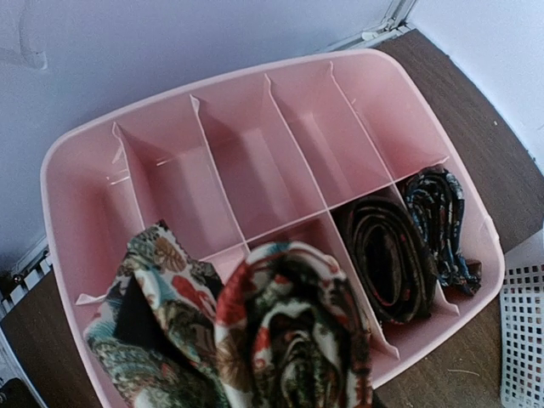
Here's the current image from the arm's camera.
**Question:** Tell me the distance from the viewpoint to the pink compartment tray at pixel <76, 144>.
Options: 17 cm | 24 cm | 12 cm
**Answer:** 17 cm

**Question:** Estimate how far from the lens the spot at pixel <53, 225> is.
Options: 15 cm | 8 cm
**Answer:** 15 cm

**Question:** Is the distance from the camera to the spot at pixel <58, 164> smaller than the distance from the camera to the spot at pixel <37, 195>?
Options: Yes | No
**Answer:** Yes

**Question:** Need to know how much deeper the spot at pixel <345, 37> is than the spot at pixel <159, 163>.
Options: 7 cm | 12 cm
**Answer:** 12 cm

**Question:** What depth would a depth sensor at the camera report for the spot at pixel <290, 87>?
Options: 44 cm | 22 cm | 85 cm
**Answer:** 22 cm

